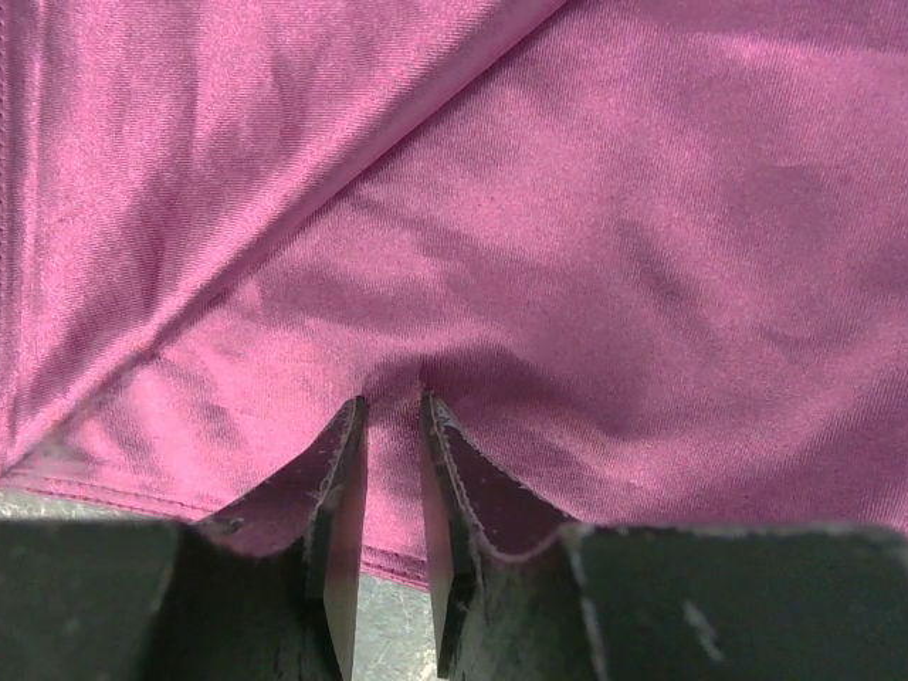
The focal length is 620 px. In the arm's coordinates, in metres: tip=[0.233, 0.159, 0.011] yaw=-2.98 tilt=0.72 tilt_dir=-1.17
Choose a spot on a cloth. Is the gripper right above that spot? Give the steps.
Cloth: at (617, 219)
Where the gripper would land: (397, 405)
Gap right in the image ~ 0.050 m
Gap up in the image ~ 0.046 m
Image right, in the arm's axes = (cos(yaw), sin(yaw)) = (cos(-2.98), sin(-2.98)) = (-0.987, -0.161)
Image up, in the arm's axes = (-sin(yaw), cos(yaw)) = (0.161, -0.987)
Move = gap right * image right + gap up * image up = 0.050 * (-0.987, -0.161) + 0.046 * (0.161, -0.987) = (-0.042, -0.053) m
Target = tip + move = (0.233, 0.159) + (-0.042, -0.053) = (0.191, 0.106) m
Length of the move = sqrt((-0.042)**2 + (-0.053)**2) = 0.068 m
Lined up (within 0.02 m)? 0.068 >= 0.02, so no
